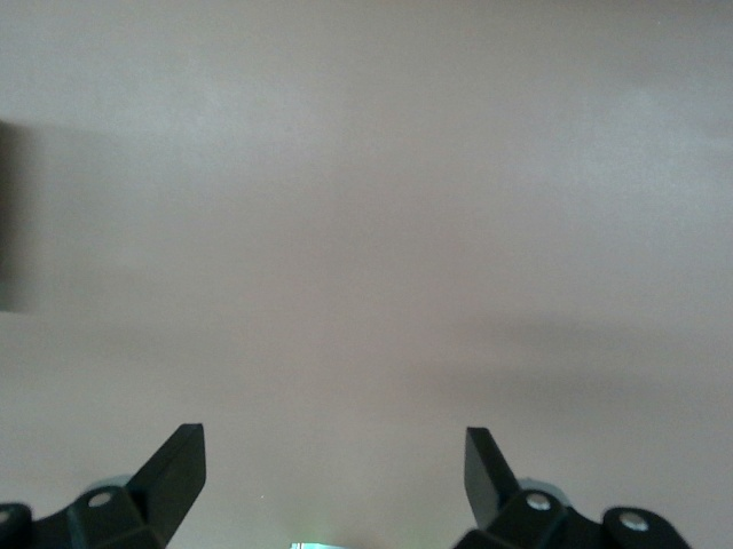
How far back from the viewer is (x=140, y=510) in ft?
0.368

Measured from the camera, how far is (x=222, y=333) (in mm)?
613

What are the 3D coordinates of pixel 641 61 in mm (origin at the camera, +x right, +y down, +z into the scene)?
(333, -263, 536)

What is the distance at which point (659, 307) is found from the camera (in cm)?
58.8

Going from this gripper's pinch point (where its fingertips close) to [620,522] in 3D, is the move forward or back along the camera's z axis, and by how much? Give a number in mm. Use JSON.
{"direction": "back", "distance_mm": 68}

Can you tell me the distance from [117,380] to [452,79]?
61.5 cm

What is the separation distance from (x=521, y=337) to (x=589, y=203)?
0.646 ft

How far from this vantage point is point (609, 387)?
0.610 m

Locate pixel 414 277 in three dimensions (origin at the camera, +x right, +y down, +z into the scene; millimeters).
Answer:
(59, 1, 591)

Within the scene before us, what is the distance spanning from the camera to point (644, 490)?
63.6 cm

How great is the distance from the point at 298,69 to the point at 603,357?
21.78 inches

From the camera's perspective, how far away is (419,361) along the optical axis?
0.612m

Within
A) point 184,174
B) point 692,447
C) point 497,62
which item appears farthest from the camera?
point 692,447

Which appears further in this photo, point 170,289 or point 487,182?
point 170,289

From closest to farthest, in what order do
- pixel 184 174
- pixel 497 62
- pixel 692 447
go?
pixel 497 62, pixel 184 174, pixel 692 447

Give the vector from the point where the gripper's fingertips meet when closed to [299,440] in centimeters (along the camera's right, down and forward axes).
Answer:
(-9.0, 17.9, 47.5)

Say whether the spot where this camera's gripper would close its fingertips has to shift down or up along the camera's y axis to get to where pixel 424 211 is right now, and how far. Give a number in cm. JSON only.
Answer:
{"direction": "up", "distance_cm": 14.4}

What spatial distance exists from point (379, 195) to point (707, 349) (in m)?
0.491

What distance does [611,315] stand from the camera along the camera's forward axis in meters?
0.592

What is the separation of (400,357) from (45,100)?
0.573m

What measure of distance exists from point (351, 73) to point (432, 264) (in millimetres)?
262

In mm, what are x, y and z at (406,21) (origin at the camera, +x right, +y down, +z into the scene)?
(45, -311, 536)

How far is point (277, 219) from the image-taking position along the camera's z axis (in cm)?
58.3

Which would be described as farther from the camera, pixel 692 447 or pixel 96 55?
pixel 692 447

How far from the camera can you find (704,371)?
0.602 m

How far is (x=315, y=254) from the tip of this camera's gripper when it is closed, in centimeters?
43.9

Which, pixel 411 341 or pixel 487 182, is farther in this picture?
pixel 411 341
